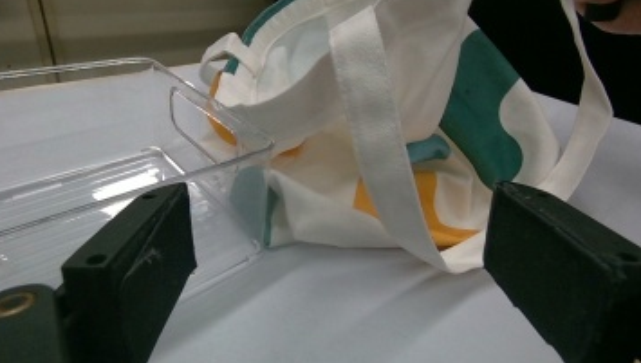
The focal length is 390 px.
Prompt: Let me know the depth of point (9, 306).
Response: 2.3 inches

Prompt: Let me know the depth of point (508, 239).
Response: 3.6 inches

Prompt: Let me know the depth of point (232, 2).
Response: 56.4 inches

